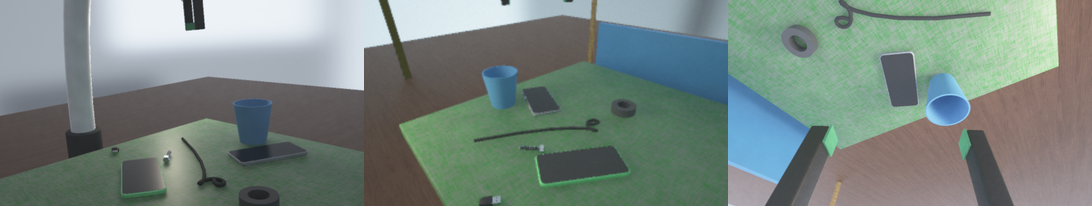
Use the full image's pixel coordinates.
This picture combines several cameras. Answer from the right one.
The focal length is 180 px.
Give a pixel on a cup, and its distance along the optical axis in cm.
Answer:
(947, 104), 40.3 cm

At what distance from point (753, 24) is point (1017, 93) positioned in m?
1.498

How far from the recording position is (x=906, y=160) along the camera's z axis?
6.646 ft

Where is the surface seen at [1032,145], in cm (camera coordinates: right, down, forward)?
(123.8, 42.7, 177.1)

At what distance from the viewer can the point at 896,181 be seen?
2392 millimetres

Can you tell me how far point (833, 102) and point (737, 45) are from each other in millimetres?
216

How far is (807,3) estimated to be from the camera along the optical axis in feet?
0.988

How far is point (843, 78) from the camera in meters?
0.405

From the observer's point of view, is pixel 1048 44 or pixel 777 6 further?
pixel 1048 44

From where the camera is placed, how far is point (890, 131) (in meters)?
1.665

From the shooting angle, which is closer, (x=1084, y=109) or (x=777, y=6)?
(x=777, y=6)

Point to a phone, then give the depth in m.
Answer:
(900,77), 0.391 m

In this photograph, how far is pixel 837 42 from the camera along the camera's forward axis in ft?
1.139

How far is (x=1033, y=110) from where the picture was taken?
4.742ft

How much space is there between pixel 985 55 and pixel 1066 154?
2223 millimetres

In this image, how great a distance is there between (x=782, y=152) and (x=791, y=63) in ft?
0.981

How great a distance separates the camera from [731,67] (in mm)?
391

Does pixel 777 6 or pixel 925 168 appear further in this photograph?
pixel 925 168

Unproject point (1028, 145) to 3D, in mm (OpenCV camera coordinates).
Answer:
(1203, 433, 1777)
